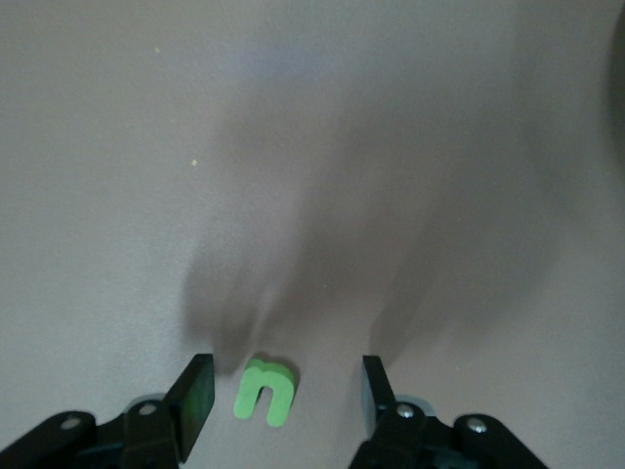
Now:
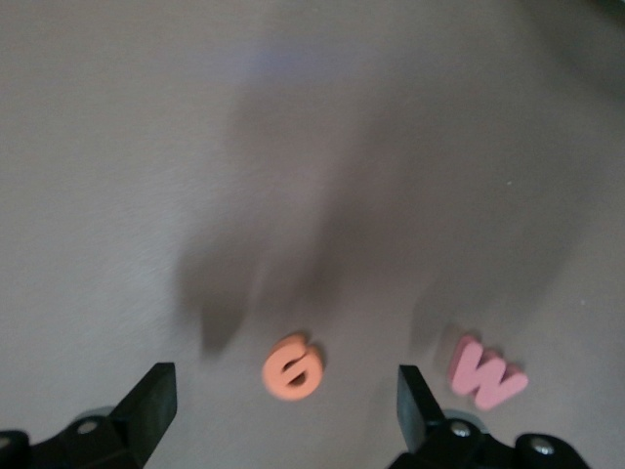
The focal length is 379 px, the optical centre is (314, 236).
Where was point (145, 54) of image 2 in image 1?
[301, 253]
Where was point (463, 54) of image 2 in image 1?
[588, 250]
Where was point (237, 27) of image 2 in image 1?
[387, 230]
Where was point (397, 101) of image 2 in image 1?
[529, 291]
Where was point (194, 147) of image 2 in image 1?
[342, 333]
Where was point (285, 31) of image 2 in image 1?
[431, 233]
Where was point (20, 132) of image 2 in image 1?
[179, 322]
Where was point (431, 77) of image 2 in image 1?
[559, 270]
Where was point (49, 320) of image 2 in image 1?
out of view
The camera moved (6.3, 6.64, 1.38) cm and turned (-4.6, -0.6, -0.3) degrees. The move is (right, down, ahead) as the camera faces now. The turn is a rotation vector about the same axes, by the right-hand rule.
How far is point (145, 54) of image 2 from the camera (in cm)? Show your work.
Same point in image 1: (301, 253)
Lens distortion: small
With the camera's turn undone = (301, 253) rotated by (4.6, 0.6, 0.3) degrees = (305, 222)
Shift in y = 222 − 54 = 168 px
Pixels from centre = 222 − 236 = -14 px
Depth = (focal length × move down − pixels from centre × move ahead) / shift = (379 × 6.64 − (-14) × 1.38) / 168 = (2516.56 − (-19.32)) / 168 = 2535.88 / 168 = 15.1 cm
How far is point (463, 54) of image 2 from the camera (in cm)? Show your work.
Same point in image 1: (588, 250)
Lens distortion: small
With the camera's turn undone = (588, 250) rotated by (4.6, 0.6, 0.3) degrees = (594, 221)
Shift in y = 221 − 54 = 167 px
Pixels from centre = 221 − 236 = -15 px
Depth = (focal length × move down − pixels from centre × move ahead) / shift = (379 × 6.64 − (-15) × 1.38) / 167 = (2516.56 − (-20.7)) / 167 = 2537.26 / 167 = 15.2 cm
